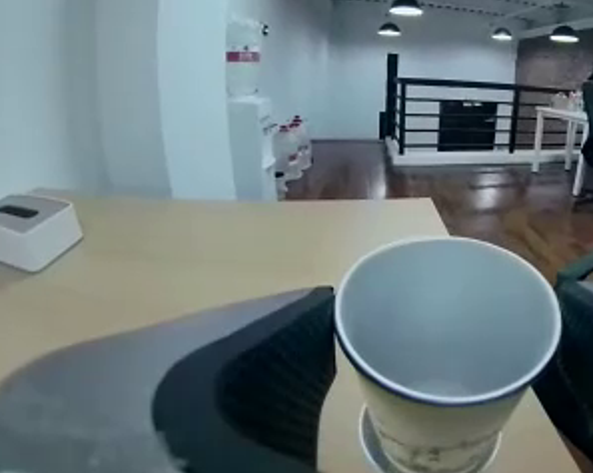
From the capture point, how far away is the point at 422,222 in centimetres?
51.2

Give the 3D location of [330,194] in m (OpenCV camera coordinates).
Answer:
(0.252, -0.318, 2.404)

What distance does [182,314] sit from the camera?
39.2 cm

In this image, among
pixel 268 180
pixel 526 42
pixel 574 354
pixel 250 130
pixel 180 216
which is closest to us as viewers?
pixel 574 354

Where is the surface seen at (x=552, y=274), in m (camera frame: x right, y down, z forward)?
(1.245, 0.295, 1.227)

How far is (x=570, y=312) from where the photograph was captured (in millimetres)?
65

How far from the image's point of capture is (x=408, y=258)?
10.3cm

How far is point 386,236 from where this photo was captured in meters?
0.490

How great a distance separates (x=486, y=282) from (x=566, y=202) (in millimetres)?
2642

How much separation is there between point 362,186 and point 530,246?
142.0 centimetres

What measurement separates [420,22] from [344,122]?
2153 millimetres

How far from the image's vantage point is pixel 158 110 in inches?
36.45

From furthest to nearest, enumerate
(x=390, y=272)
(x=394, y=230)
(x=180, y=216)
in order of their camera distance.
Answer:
(x=180, y=216) → (x=394, y=230) → (x=390, y=272)

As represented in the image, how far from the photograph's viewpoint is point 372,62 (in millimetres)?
4358

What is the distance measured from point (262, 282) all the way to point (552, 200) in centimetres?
248.9

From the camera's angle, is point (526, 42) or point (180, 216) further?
point (526, 42)

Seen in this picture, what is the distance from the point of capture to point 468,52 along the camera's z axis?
374.5 centimetres

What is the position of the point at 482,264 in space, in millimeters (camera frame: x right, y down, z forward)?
(60, 13, 92)

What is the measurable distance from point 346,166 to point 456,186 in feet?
3.670

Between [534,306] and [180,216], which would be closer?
[534,306]

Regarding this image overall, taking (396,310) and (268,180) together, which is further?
(268,180)

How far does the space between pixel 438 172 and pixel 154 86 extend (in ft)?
8.294

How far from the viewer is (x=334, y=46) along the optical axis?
4.417 m
